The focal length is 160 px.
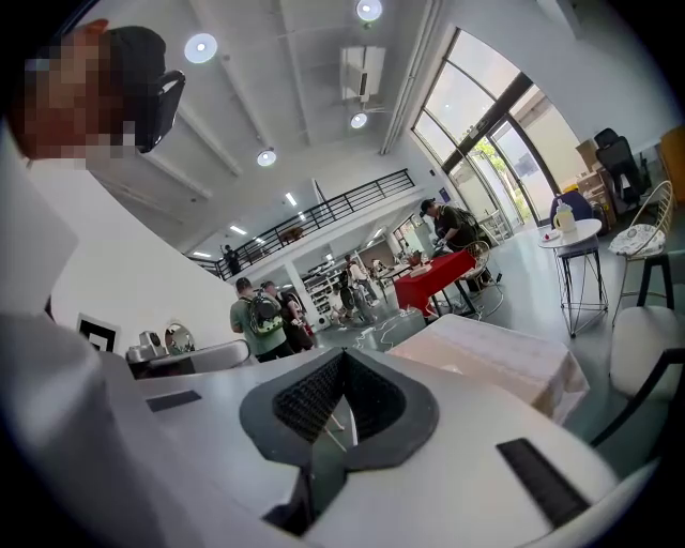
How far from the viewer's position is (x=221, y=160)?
3.881 meters

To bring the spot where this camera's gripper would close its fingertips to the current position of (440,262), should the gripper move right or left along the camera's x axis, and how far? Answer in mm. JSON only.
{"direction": "right", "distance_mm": 1052}

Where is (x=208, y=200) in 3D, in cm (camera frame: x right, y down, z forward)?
(-529.7, -264.0, 488.7)

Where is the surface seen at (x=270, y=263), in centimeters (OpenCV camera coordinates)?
(-235.2, -15.8, 481.6)

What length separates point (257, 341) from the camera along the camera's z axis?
1.649 metres

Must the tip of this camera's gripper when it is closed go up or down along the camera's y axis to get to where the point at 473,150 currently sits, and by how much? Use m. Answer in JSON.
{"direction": "up", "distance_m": 3.002}

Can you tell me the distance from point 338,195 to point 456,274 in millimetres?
4655

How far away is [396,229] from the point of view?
7544 mm

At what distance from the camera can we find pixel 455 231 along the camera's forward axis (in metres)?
1.864

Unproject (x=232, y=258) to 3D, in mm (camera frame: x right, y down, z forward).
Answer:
(-3983, -368, 5069)

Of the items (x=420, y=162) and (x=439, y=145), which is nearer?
(x=439, y=145)

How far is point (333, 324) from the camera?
456.1cm

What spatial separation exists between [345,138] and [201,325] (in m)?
7.072

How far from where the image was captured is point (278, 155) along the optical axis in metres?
4.870

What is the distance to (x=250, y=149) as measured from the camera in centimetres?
410.3

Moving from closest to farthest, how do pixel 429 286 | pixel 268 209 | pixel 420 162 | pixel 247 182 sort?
1. pixel 429 286
2. pixel 420 162
3. pixel 247 182
4. pixel 268 209

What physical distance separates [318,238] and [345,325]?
2.678 metres

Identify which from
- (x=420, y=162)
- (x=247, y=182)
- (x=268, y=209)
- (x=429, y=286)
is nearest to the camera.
(x=429, y=286)

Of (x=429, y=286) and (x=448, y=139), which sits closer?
(x=429, y=286)

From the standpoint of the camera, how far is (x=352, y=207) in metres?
5.158

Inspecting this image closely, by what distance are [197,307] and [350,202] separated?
4946 mm

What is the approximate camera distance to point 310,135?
4.558 metres

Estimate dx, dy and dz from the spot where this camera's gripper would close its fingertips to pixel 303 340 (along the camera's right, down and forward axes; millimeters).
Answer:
(-676, 1128, 2372)

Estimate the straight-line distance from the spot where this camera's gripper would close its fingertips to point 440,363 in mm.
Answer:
595

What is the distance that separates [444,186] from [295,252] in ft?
16.095

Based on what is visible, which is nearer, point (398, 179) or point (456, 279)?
point (456, 279)

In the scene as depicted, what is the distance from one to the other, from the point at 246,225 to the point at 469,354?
7737 mm
